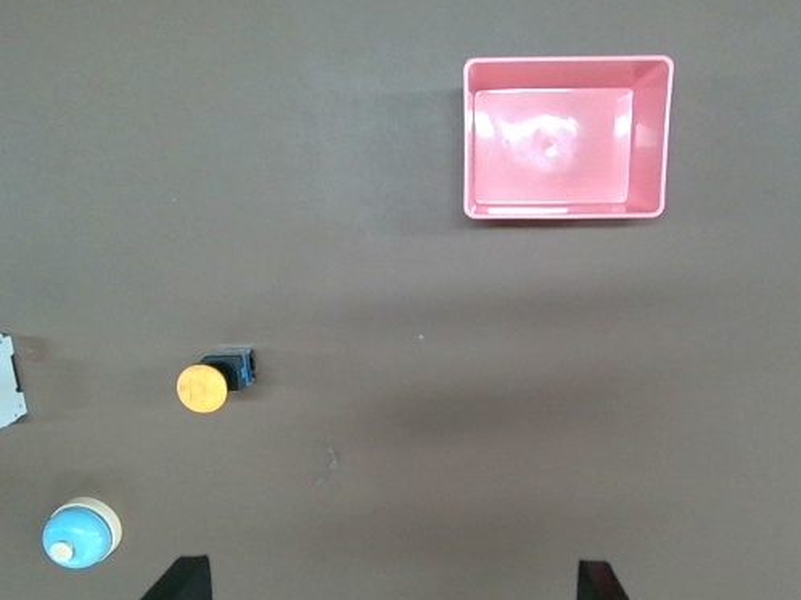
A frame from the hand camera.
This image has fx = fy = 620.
Input: Find the true width of the yellow button.
[A] 7.9 centimeters
[B] 3.7 centimeters
Output: B
Input: Depth estimate for the pink box, please.
[A] 82.2 centimeters
[B] 30.5 centimeters
[C] 50.1 centimeters
Output: C
Input: Say the depth of the yellow button.
[A] 20.0 centimeters
[B] 47.8 centimeters
[C] 30.9 centimeters
Output: B
